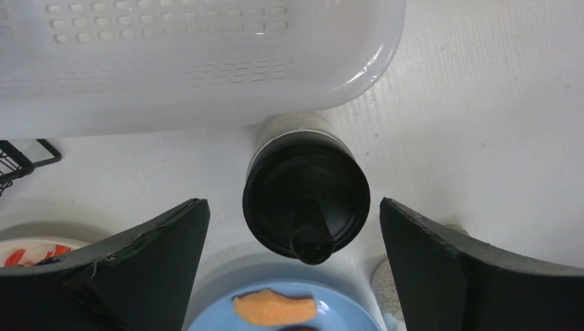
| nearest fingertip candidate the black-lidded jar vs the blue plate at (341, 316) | The black-lidded jar |
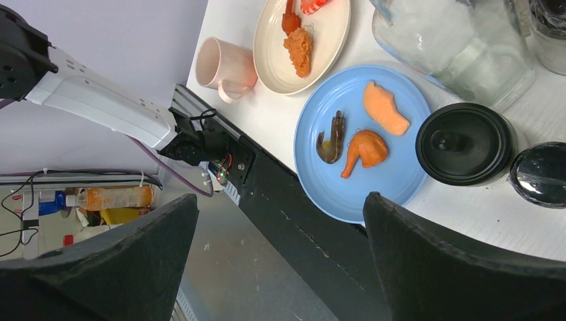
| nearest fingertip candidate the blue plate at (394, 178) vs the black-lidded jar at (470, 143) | The black-lidded jar |
